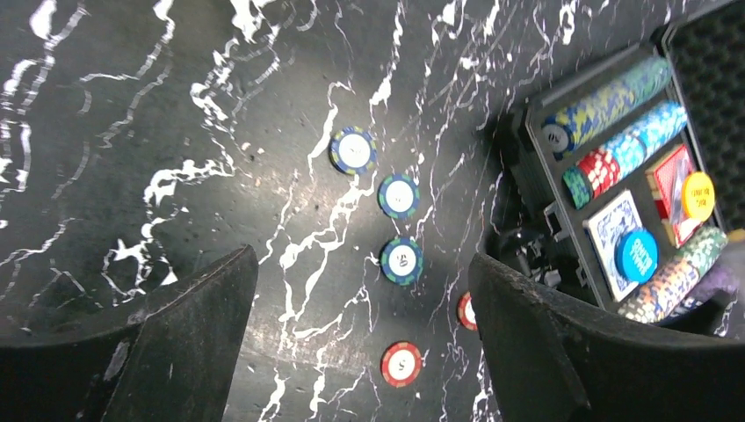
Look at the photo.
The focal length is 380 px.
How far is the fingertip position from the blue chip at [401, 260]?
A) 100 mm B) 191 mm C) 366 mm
B)
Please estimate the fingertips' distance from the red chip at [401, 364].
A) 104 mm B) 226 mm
B)
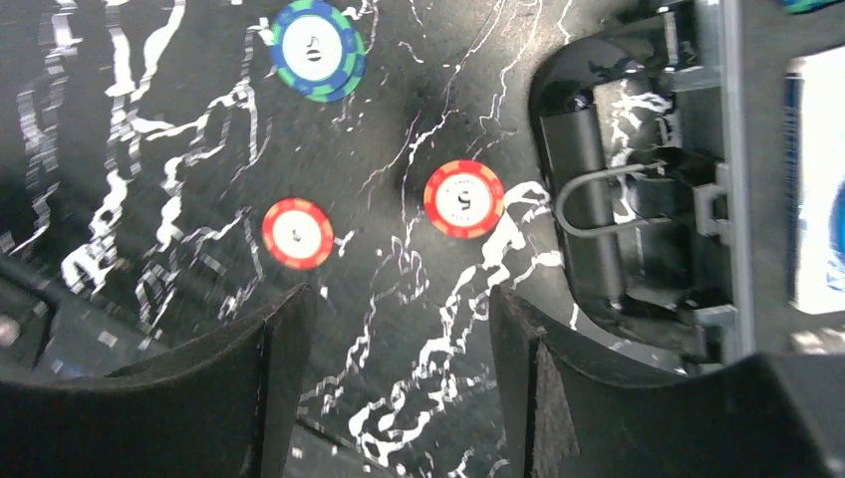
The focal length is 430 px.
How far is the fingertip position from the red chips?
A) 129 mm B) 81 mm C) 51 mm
B)
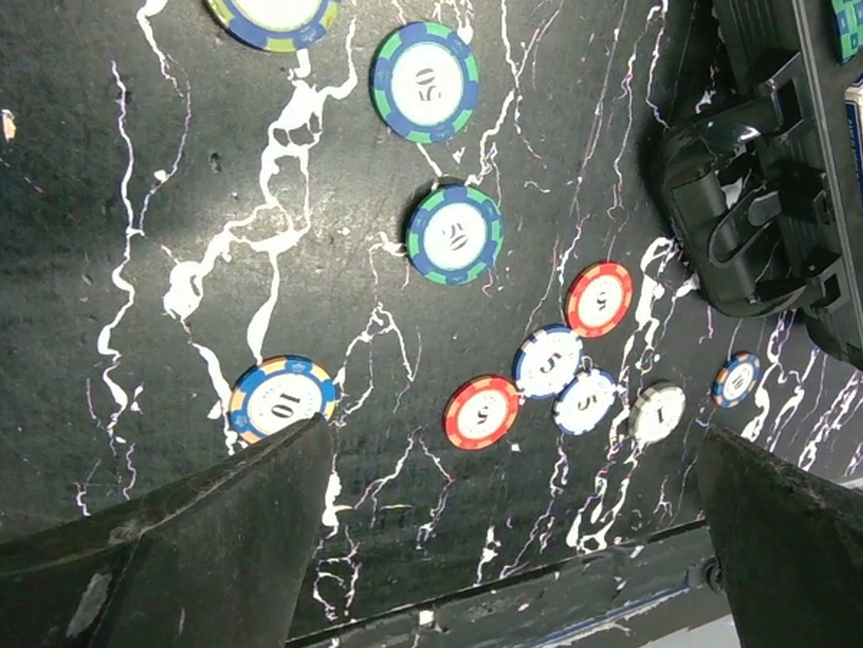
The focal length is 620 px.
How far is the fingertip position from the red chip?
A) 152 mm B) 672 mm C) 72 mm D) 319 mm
A)
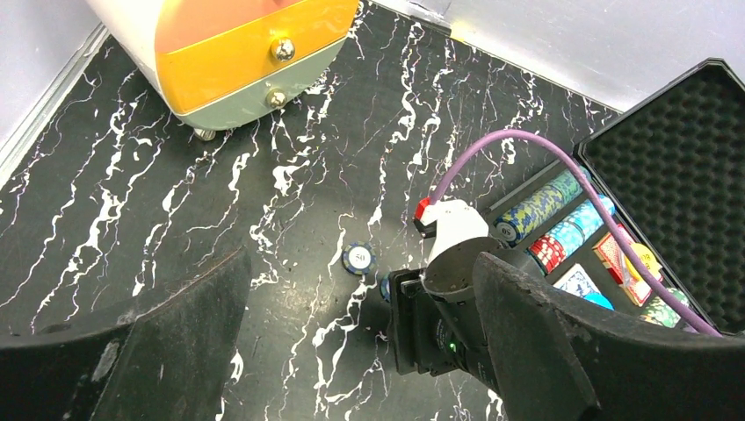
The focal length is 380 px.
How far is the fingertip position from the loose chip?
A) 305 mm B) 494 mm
A)
